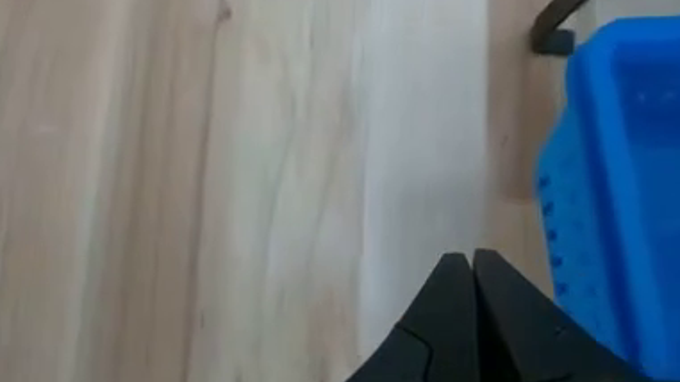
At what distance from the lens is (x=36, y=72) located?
0.20 m

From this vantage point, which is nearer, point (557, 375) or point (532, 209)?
point (557, 375)

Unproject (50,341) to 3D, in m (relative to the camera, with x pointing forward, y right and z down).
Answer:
(0.190, -0.089, 0.047)

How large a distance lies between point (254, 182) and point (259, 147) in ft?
0.04

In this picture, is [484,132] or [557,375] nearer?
[557,375]

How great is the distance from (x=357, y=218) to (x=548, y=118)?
8.3 cm

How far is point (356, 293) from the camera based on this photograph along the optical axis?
199 mm

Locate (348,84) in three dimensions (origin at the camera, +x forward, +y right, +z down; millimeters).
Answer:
(209, 4, -38)

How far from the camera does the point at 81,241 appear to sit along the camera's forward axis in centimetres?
19.5

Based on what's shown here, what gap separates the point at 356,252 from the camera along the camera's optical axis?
0.658ft

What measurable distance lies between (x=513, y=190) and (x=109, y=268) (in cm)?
14.0

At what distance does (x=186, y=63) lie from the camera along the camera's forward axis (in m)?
0.21

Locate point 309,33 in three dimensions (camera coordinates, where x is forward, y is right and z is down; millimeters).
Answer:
(211, -10, -57)

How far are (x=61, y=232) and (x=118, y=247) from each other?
0.71 inches

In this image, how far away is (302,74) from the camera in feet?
0.68

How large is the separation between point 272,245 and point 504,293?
0.12 meters

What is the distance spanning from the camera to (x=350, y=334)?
197mm

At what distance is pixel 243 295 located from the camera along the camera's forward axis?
0.20 meters

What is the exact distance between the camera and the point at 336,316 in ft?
0.65

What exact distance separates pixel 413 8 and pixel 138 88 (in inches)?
4.03
